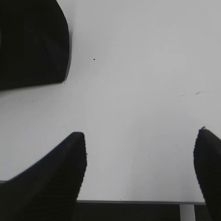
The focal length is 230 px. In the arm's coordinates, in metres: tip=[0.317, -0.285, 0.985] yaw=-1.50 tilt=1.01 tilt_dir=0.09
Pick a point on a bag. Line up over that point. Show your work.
Bag: at (31, 46)
Where the gripper would land: (144, 211)
Error right in the picture ≈ -0.172 m
Error up in the picture ≈ 0.232 m
Picture right, in the arm's axes = (cos(yaw), sin(yaw)) = (cos(-1.50), sin(-1.50)) = (0.071, -0.997)
Picture up, in the arm's axes = (-sin(yaw), cos(yaw)) = (0.997, 0.071)
Move = error right × picture right + error up × picture up = -0.172 × (0.071, -0.997) + 0.232 × (0.997, 0.071) = (0.219, 0.188) m
Target = tip + move = (0.317, -0.285) + (0.219, 0.188) = (0.536, -0.097) m
Length of the move = √(0.219² + 0.188²) = 0.289 m
Lined up already (within 0.02 m)? 0.289 ≥ 0.02, so no
